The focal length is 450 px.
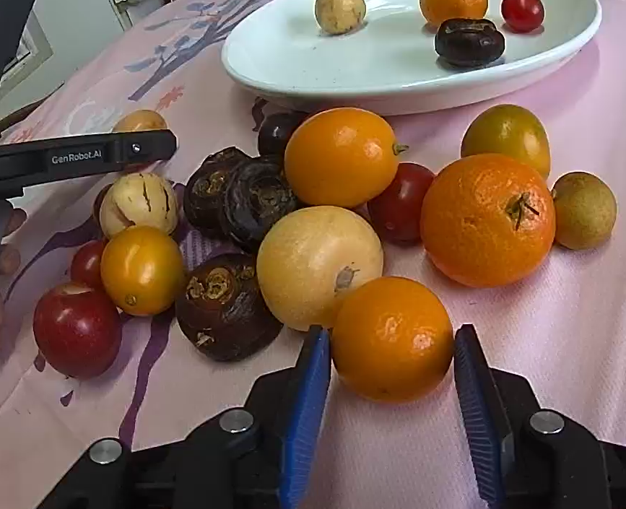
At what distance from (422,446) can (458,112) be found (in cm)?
16.8

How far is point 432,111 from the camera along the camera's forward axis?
0.221m

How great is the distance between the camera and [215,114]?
0.955 feet

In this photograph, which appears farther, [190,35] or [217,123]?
[190,35]

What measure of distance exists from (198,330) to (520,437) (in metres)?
0.115

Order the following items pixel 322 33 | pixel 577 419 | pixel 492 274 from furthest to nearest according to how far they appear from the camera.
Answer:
1. pixel 322 33
2. pixel 492 274
3. pixel 577 419

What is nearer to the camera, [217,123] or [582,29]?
[582,29]

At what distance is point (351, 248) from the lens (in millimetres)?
139

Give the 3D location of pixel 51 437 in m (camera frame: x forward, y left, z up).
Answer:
(0.162, 0.120, -0.081)

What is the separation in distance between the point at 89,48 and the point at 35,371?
139.6 cm

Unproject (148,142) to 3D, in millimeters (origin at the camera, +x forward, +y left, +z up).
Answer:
(240, 97, 62)

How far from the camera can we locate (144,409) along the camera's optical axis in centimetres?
16.0

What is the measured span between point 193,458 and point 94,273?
0.145m

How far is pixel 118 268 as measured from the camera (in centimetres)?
16.9

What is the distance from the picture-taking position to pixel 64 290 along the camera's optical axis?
0.550 ft

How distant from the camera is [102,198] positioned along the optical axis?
222 millimetres

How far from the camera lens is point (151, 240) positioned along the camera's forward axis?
175 mm

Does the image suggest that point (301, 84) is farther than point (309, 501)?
Yes

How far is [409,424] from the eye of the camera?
0.125 metres

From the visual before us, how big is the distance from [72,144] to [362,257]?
0.145 metres

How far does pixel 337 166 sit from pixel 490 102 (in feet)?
0.393

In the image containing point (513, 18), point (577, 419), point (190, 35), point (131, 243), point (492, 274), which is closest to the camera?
point (577, 419)

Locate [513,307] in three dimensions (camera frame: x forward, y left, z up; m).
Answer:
(0.138, -0.066, -0.019)
